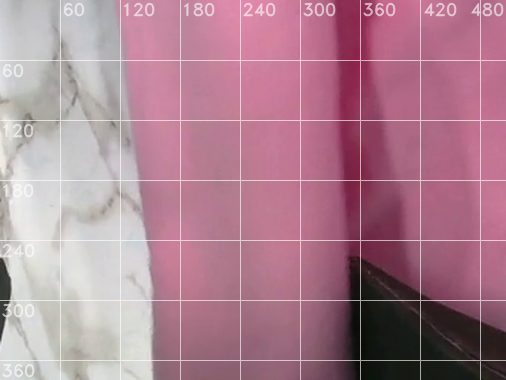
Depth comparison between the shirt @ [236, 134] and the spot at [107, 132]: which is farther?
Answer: spot at [107, 132]
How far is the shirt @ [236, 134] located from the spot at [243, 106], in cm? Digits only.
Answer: 0.6
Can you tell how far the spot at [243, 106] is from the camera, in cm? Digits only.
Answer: 12.9
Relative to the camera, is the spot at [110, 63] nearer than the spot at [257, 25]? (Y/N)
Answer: N
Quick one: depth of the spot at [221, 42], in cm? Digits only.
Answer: 12.8
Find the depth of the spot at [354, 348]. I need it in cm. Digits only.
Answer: 13.9
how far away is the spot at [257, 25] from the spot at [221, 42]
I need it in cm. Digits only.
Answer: 0.9
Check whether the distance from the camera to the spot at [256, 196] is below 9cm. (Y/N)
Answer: N
